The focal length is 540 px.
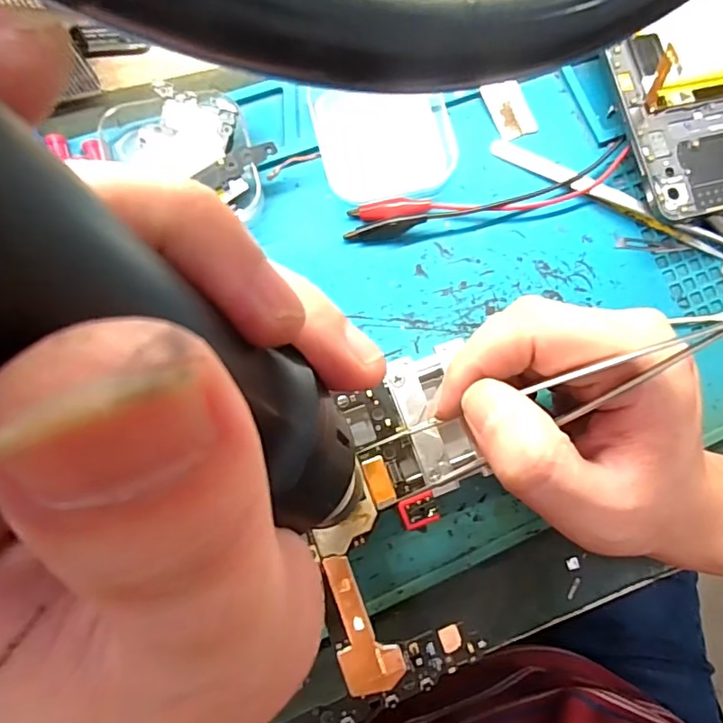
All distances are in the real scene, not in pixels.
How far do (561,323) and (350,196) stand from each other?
139 mm

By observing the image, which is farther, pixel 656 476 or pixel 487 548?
pixel 487 548

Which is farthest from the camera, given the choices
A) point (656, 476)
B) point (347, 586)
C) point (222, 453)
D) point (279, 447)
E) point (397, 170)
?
point (397, 170)

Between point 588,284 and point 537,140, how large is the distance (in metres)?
0.08

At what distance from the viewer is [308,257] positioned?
25.6 centimetres

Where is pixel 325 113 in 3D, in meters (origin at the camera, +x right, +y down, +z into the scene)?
(-0.016, -0.118, 0.256)

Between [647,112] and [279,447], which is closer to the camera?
[279,447]

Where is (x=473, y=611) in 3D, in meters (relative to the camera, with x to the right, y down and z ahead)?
(0.051, 0.111, 0.237)

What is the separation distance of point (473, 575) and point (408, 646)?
0.05 m

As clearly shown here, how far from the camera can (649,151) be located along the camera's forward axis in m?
0.25

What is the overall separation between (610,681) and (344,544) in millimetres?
279

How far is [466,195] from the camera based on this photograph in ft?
0.86

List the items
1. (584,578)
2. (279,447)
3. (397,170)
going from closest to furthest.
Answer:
(279,447) < (584,578) < (397,170)

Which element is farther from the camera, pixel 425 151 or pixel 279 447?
pixel 425 151

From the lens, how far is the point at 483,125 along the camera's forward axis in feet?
0.88

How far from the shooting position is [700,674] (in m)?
0.43

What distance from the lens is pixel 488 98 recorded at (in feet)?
0.88

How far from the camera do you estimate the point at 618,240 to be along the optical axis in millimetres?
258

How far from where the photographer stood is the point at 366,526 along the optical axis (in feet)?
0.69

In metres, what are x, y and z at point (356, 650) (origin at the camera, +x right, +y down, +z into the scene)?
(-0.001, 0.108, 0.204)

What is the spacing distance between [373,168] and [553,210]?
3.61 inches

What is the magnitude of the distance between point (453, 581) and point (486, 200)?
182 mm

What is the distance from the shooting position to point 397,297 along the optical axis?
25.5 cm
